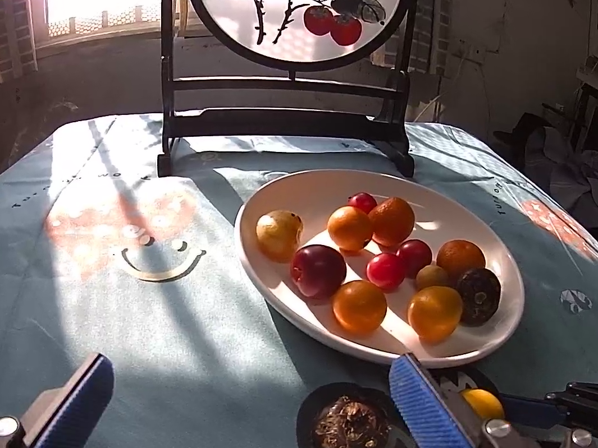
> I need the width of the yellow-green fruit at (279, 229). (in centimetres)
Approximately 3 centimetres.
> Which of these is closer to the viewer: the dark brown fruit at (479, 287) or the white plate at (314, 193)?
The dark brown fruit.
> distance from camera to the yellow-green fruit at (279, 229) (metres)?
Approximately 0.27 metres.
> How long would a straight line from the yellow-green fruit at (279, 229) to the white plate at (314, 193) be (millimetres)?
Approximately 107 millimetres.
